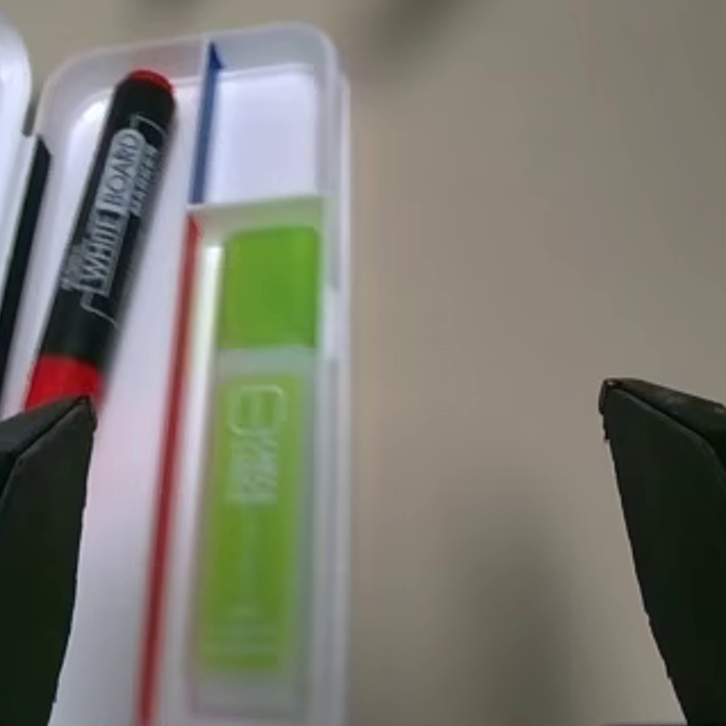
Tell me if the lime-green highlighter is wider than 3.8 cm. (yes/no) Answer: No.
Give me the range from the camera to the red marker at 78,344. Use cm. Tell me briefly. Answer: 21.1 cm, roughly.
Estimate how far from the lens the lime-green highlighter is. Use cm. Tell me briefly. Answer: Around 17.6 cm.
